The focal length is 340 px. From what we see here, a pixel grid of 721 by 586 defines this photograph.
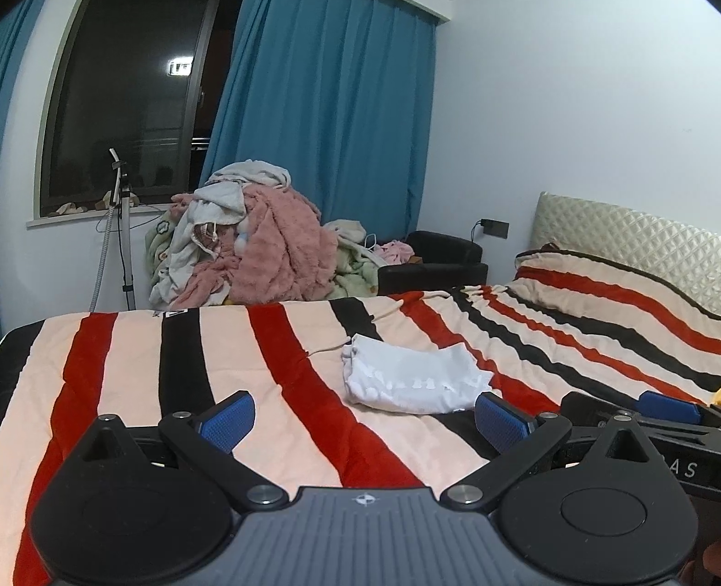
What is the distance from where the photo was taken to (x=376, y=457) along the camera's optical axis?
450mm

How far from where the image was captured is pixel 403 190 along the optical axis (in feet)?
7.281

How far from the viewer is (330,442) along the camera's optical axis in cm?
46.8

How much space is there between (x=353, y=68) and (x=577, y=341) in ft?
6.204

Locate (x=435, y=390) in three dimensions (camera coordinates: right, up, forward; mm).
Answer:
(129, -168, 565)

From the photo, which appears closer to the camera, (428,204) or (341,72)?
(341,72)

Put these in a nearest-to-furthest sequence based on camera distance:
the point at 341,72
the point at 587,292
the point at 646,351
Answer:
the point at 646,351 → the point at 587,292 → the point at 341,72

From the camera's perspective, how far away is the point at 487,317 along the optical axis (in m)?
1.037

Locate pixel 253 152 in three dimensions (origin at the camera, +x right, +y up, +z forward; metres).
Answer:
(-0.570, 0.756, 1.653)

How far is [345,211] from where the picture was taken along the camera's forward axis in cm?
205.6

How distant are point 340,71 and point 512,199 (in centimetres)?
122.7

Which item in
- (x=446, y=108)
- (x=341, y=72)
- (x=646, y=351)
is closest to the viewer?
(x=646, y=351)

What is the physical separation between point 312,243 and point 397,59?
144.5 cm

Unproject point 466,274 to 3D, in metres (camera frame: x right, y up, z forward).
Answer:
(0.554, 0.098, 1.735)

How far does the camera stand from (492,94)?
5.390ft

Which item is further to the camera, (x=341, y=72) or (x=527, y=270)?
(x=341, y=72)

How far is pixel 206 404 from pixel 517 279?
1283 mm

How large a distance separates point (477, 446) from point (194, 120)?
1.980 meters

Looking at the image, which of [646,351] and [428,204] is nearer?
[646,351]

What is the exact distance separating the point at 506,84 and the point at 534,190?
0.666 meters

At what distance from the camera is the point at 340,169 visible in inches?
76.47

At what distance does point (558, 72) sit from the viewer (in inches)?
49.56

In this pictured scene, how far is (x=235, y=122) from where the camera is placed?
5.098ft
